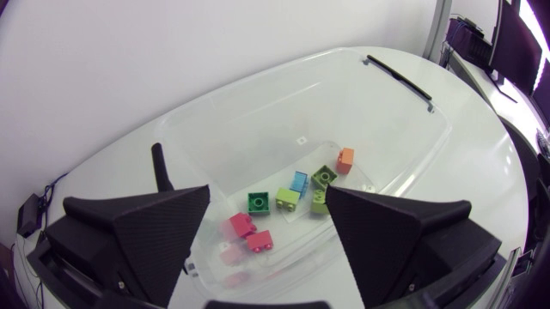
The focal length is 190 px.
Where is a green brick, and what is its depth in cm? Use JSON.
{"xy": [287, 197], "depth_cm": 26.6}
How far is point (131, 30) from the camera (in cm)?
29.1
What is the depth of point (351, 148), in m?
0.320
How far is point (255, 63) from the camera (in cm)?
52.6
